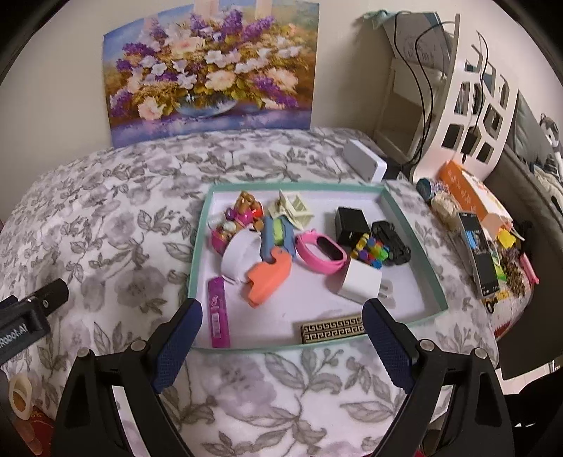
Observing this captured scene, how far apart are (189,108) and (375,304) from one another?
1.962ft

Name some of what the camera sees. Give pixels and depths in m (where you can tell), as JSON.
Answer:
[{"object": "flower painting", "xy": [211, 70], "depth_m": 0.395}, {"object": "black toy car", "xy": [391, 237], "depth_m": 0.269}, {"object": "orange box", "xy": [472, 193]}, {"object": "teal-rimmed white tray", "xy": [415, 242], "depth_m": 0.270}, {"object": "pink wristband", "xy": [322, 251], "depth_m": 0.278}, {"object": "dark box", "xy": [352, 225], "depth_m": 0.272}]

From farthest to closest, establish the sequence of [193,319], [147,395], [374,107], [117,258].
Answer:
[374,107] → [117,258] → [193,319] → [147,395]

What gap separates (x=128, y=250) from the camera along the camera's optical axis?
0.26 m

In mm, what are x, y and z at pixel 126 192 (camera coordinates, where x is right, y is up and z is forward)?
(-302, 96, 337)

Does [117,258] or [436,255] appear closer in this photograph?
[117,258]

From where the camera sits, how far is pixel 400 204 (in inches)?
14.42

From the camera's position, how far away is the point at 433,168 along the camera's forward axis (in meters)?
0.42

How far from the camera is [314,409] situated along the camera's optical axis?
15.8cm

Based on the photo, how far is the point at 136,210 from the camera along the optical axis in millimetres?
308

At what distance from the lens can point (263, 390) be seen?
6.67 inches

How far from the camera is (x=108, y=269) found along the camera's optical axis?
0.767 ft

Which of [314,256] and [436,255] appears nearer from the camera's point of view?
[314,256]

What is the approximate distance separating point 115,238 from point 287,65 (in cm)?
54.0

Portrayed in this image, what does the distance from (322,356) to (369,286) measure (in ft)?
0.30

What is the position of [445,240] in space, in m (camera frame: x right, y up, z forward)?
(0.310, 0.003, 0.318)

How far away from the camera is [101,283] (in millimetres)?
218

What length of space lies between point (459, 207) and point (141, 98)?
0.82 metres
